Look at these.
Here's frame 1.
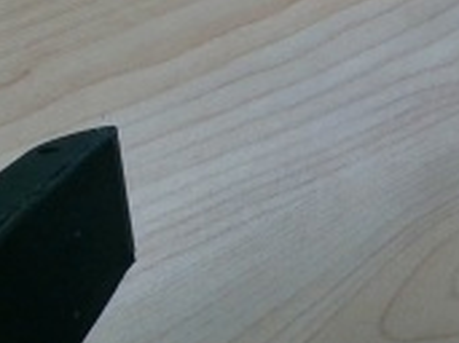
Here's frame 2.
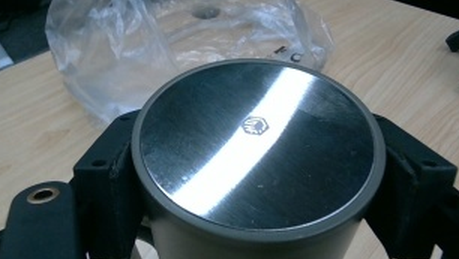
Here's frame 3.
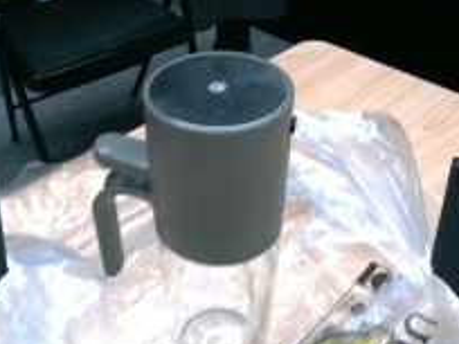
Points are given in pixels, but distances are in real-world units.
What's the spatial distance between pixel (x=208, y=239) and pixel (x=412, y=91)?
15.6 inches
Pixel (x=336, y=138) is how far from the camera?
10.8 inches
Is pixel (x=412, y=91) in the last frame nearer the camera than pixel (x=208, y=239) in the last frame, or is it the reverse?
pixel (x=208, y=239) in the last frame
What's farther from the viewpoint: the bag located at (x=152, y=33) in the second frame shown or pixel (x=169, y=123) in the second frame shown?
the bag located at (x=152, y=33) in the second frame shown
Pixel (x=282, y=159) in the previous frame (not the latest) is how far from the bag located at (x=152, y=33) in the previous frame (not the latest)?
9.2 inches
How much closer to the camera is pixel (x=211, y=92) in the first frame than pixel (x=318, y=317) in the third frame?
5.0 inches
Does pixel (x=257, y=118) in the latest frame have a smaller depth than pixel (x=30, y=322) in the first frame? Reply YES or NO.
NO
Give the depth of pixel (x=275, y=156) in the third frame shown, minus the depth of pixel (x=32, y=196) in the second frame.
4.7 inches
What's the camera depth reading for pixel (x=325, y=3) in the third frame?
51.7 inches
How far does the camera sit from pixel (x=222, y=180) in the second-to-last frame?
2.7 inches
